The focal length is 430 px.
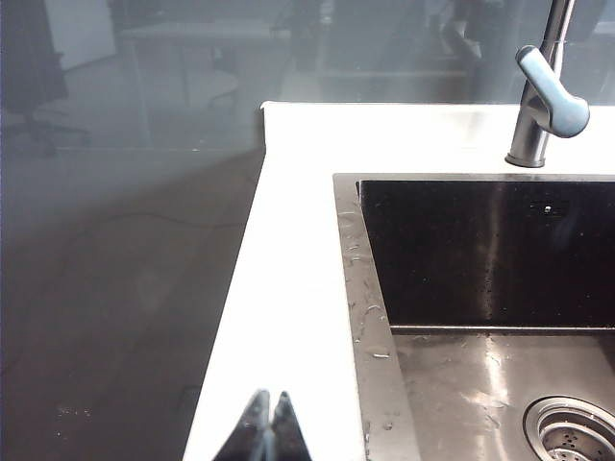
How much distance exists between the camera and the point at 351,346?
24.7cm

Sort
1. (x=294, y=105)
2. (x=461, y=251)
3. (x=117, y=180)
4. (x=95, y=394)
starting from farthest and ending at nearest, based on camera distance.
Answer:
(x=95, y=394) > (x=117, y=180) > (x=294, y=105) > (x=461, y=251)

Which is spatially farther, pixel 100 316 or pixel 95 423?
pixel 95 423

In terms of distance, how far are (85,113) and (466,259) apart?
1.760 ft

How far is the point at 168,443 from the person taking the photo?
907 mm

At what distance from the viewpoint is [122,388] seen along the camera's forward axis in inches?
32.84

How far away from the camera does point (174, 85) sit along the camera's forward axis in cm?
58.1

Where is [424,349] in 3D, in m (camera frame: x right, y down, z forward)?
(0.137, 0.148, 0.551)

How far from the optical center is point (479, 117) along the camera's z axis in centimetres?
58.4

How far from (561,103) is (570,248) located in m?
0.176

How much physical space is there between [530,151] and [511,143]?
7.6 cm

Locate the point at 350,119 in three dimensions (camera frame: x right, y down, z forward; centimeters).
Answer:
(4.7, -15.2, 58.9)

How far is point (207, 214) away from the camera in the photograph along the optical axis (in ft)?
2.189

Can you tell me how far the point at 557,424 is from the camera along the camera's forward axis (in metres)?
0.462

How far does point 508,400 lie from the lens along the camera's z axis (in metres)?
0.484

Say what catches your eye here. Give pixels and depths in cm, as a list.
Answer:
- round metal drain (574, 428): 46.0 cm

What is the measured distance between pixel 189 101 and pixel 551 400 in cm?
57.2
